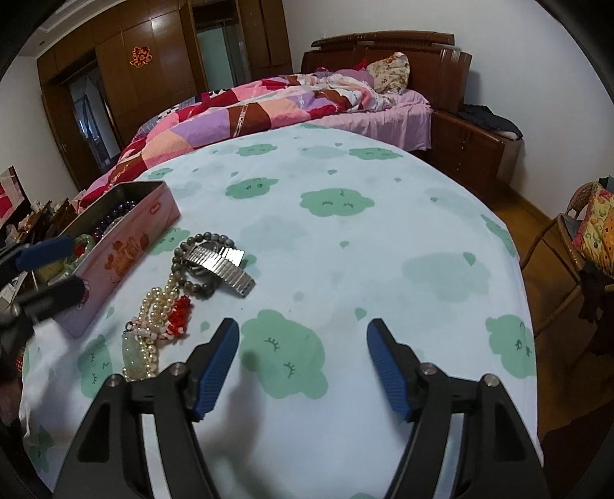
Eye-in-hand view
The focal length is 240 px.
From where this photo was taken, how far away is the surface at (447,184) in millimeters?
roughly 212 millimeters
From where this photo was taken, how far away is the table at (384,238) in millimeters?
roughly 174 millimeters
From where this photo was taken, how far away is the open pink rectangular tin box at (127,246) in millimeters?
roughly 192 millimeters
From where this photo was taken, how far away is the wooden-framed bed at (292,100) in millimeters?
roughly 952 millimeters
From where this photo was taken, how far away is the pale jade pendant at (134,356) in millimeters?
roughly 122 millimeters
From where this photo was taken, how far away is the surface at (400,113) in millimeters?
roughly 1034 millimeters
Which is further off, the surface at (113,270) or the surface at (467,266)?
the surface at (113,270)
